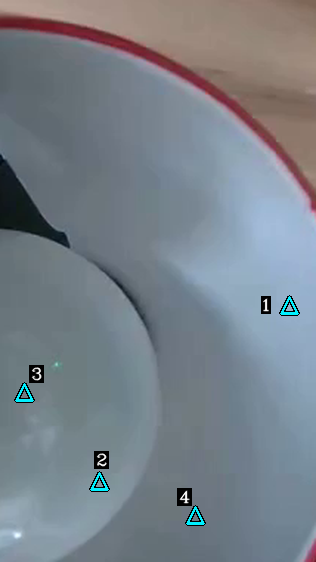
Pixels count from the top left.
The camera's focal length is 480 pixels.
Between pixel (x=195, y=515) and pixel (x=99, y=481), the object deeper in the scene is pixel (x=195, y=515).
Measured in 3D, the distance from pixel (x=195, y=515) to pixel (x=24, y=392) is 8.1 cm.
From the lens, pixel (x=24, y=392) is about 6.5 cm away.
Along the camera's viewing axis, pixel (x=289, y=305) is 11.3 cm out.
